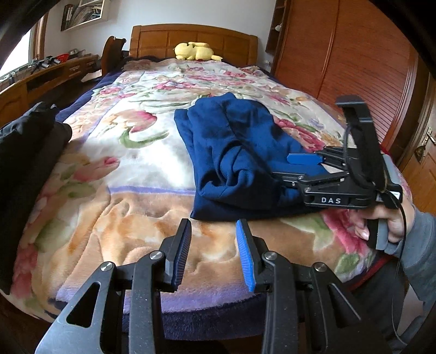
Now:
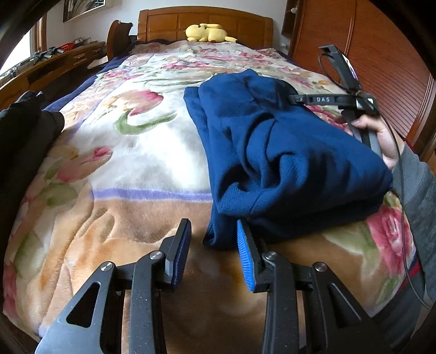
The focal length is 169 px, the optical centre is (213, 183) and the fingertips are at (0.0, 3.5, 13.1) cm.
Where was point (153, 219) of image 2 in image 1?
[156, 204]
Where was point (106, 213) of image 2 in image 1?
[122, 201]
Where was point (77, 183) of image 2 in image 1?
[94, 182]
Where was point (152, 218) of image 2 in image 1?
[156, 203]
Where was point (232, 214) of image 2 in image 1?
[208, 197]
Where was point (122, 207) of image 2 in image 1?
[134, 197]
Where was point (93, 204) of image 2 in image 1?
[111, 196]
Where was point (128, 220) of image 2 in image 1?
[139, 204]
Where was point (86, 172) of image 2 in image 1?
[101, 175]
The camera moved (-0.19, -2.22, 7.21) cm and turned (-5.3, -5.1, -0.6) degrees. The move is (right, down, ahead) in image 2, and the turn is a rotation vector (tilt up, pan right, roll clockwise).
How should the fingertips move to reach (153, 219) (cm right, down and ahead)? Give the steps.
Match in image 1: (156, 204)
Lens distortion: small
With the camera's turn undone = (156, 204) rotated by (5.3, 5.1, 0.6) degrees = (173, 187)
Parallax in y = 187 − 219 = -32 px
Pixels from centre = 187 − 183 = 4 px
Depth = (focal length × move down − pixels from centre × move ahead) / parallax = (169 × (-2.22) − 4 × 7.21) / (-32) = (-375.18 − 28.84) / (-32) = -404.02 / (-32) = 12.6 cm
Right of the camera ≈ -4.8 cm
Down from the camera ≈ 2.8 cm
From the fingertips = (right, down, depth) − fingertips = (-4.8, 2.8, 12.6) − (0.0, 3.5, 13.1) = (-4.8, -0.7, -0.5) cm
Would closing now pinch that exact spot? maybe
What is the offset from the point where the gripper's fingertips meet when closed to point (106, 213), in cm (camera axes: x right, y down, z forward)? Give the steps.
Match in image 1: (122, 201)
Lens distortion: too large to triangulate
Depth by eye ≈ 12.2 cm
Right of the camera ≈ -9.2 cm
Down from the camera ≈ 2.5 cm
From the fingertips = (right, down, depth) − fingertips = (-9.2, 2.5, 12.2) − (0.0, 3.5, 13.1) = (-9.2, -1.0, -0.9) cm
Would closing now pinch that exact spot? no
